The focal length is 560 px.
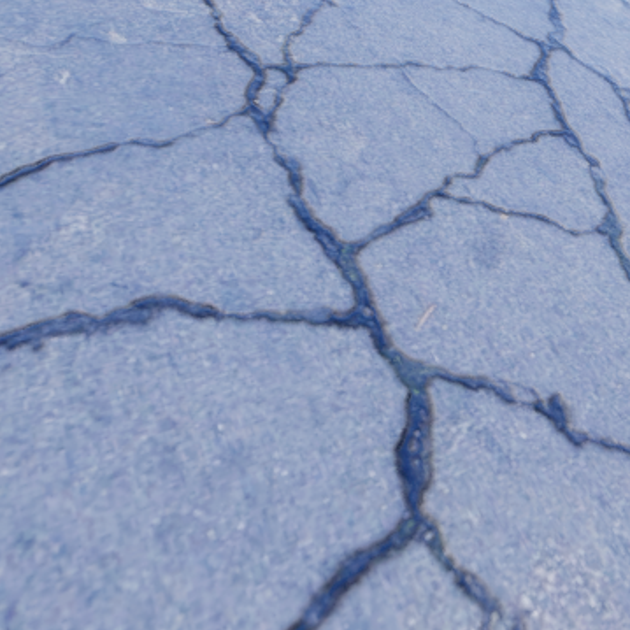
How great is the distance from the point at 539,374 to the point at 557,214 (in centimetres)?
47

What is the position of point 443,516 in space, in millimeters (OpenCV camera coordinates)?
(205, 315, 882)

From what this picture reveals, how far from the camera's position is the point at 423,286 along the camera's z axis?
1.12 metres

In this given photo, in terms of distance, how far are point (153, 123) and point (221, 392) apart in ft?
2.16

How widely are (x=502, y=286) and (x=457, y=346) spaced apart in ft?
0.66

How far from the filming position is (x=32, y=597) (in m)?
0.78

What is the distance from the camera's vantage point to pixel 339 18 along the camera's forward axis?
1.62m

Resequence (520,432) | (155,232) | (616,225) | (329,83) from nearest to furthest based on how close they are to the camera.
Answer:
1. (520,432)
2. (155,232)
3. (616,225)
4. (329,83)

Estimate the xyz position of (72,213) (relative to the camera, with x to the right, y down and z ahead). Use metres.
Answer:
(-0.44, -0.19, 1.10)

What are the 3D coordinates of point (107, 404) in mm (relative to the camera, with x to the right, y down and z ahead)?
(-307, 133, 918)

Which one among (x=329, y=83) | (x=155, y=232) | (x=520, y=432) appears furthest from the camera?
(x=329, y=83)

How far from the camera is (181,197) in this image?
116 cm

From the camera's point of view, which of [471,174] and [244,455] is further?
[471,174]

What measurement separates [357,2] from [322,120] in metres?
0.61

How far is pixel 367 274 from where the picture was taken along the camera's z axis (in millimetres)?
1121

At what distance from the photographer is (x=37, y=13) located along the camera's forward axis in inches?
55.6

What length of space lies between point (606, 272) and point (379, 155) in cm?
60

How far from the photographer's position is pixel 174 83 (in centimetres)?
135

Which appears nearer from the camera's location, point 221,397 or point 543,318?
point 221,397

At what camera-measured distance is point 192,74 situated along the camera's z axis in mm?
1376

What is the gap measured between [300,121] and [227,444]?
0.80 metres

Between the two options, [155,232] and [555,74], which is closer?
[155,232]

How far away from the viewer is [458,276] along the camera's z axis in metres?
1.15
